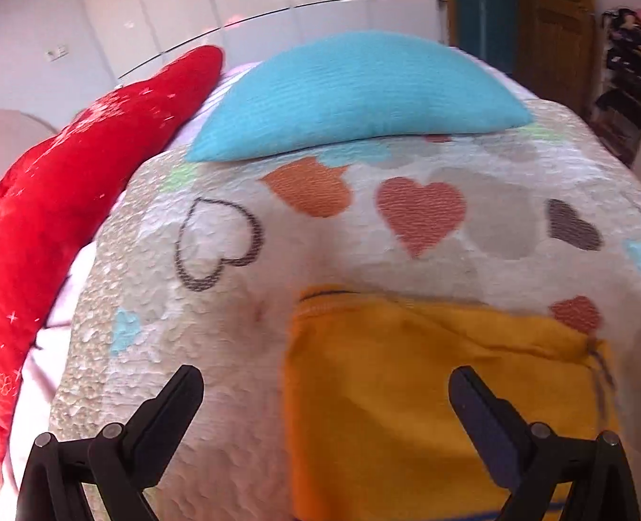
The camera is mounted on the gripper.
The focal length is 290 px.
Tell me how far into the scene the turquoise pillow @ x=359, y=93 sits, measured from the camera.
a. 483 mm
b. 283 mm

b.

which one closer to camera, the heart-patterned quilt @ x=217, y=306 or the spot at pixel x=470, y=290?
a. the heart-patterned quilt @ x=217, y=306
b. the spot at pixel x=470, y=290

b.

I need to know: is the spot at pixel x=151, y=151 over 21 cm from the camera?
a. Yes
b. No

a.

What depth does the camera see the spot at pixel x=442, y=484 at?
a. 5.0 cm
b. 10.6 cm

b.

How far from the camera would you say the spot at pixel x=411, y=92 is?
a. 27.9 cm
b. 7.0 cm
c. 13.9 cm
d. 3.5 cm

a.

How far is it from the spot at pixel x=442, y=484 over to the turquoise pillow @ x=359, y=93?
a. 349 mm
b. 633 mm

a.

